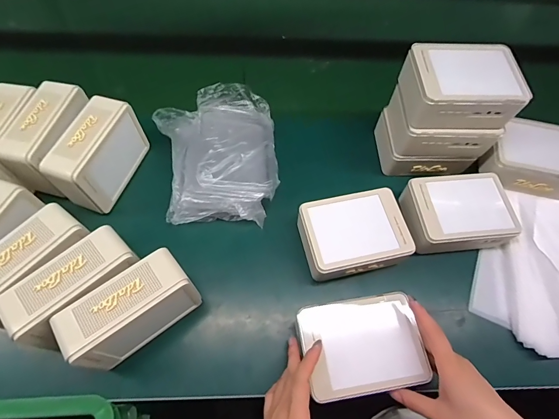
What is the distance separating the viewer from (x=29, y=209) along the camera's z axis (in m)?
0.431

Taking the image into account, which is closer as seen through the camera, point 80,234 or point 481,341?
point 80,234

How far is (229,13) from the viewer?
0.840m

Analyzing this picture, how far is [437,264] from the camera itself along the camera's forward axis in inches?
20.07

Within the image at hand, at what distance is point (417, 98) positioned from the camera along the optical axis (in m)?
0.454

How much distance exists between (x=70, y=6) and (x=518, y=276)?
3.201ft

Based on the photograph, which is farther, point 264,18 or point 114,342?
point 264,18

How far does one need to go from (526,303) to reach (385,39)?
64.6 cm

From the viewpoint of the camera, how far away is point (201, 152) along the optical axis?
20.74 inches

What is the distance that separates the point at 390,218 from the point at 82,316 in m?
0.392

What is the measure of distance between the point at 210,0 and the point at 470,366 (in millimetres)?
886

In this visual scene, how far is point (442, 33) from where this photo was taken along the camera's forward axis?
34.49 inches

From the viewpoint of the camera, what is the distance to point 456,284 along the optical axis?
0.500 metres

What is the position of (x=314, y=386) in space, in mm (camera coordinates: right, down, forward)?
(39, 195, 382)

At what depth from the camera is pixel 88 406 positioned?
0.344 meters

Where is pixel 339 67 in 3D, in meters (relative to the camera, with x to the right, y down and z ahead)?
(0.123, -0.289, 0.705)

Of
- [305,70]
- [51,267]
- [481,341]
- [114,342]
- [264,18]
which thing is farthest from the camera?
[264,18]

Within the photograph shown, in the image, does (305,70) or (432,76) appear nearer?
(432,76)

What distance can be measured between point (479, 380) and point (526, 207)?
0.972 ft

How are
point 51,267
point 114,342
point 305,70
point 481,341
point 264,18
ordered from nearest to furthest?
point 51,267 → point 114,342 → point 481,341 → point 305,70 → point 264,18

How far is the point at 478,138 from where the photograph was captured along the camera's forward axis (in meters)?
0.488

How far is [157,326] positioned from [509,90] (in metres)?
0.554

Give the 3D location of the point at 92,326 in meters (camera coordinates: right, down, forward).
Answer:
(-0.191, 0.120, 0.355)
